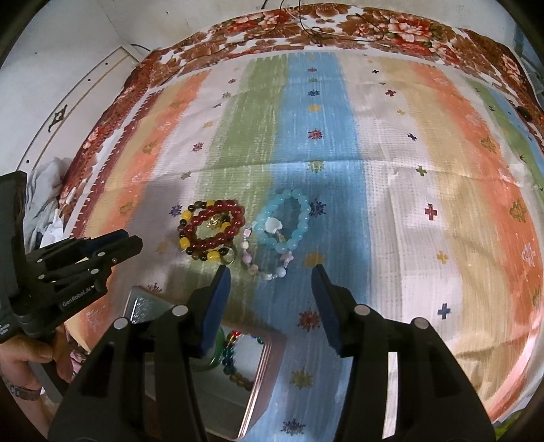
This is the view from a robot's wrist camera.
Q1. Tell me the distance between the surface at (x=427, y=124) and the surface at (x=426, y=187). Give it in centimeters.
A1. It's about 12.9 centimeters.

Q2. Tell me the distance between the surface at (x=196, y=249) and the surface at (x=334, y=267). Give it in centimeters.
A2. It's about 15.5 centimeters.

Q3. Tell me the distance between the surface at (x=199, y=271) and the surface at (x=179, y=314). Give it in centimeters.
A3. It's about 16.4 centimeters.

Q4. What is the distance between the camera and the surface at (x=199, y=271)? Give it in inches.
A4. 9.0 inches from the camera.

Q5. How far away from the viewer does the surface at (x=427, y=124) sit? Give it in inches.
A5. Its depth is about 9.4 inches.

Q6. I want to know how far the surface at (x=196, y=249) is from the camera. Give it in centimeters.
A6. Its depth is about 23.3 centimeters.

